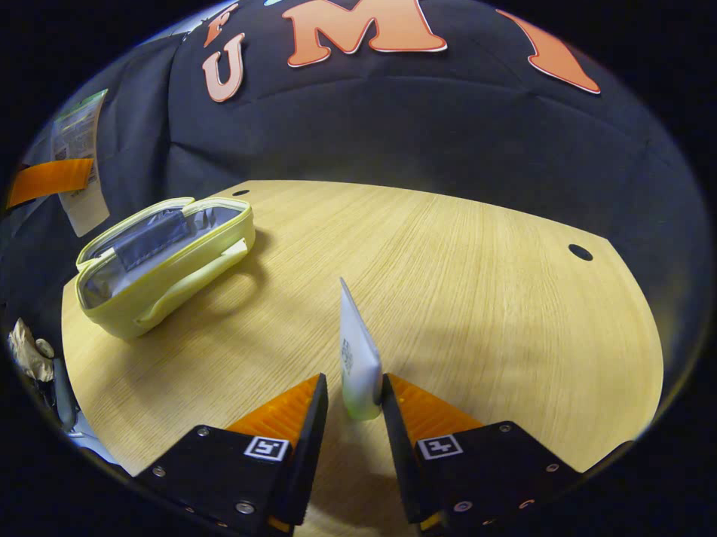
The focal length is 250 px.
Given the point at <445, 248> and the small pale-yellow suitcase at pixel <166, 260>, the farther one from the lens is the point at <445, 248>.
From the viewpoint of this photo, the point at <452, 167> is 0.47 m away.
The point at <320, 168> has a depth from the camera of 0.63 m.
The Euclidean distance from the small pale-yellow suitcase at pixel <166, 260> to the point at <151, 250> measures 0.19 m.
